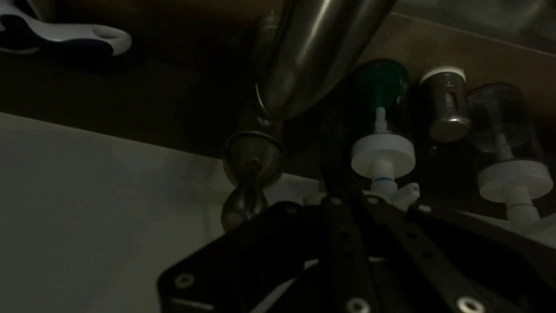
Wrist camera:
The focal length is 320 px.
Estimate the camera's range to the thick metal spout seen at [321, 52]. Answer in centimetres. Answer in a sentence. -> The z-distance from the camera to the thick metal spout seen at [321, 52] is 11.6 centimeters.
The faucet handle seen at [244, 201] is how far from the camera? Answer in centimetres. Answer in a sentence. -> The camera sees the faucet handle seen at [244, 201] at a depth of 17.4 centimeters.
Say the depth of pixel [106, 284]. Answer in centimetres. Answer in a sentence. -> Judging by eye, pixel [106, 284] is 29.8 centimeters from the camera.
